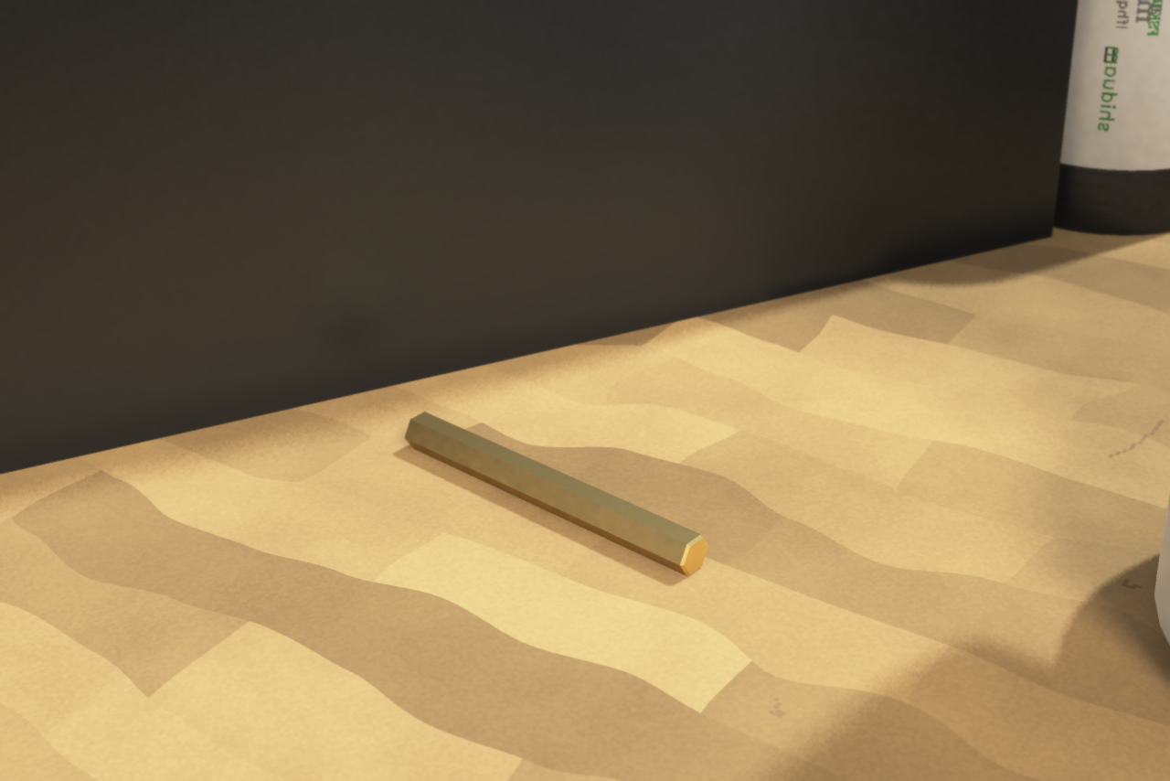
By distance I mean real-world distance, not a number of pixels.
**How far is point x=1111, y=229 to point x=409, y=332? A rough figure will do.**
It's about 0.16m.

**How far is point x=691, y=572 to point x=411, y=498? A rough figure will do.**
It's about 0.05m.

**How far is point x=903, y=218 to point x=532, y=33? A rough figure will do.**
It's about 0.09m.

**Does point x=903, y=218 or point x=691, y=572 sit farther from the camera?**
Farther: point x=903, y=218

**How far is point x=409, y=332 from me, looking through this camera? A rough figure will do.**
0.30m or so.

**Who's farther from the camera here, point x=532, y=33 or point x=1005, y=112?**
It's point x=1005, y=112.

**Which is further into the scene, point x=1111, y=229 or point x=411, y=498?**
Point x=1111, y=229 is further.

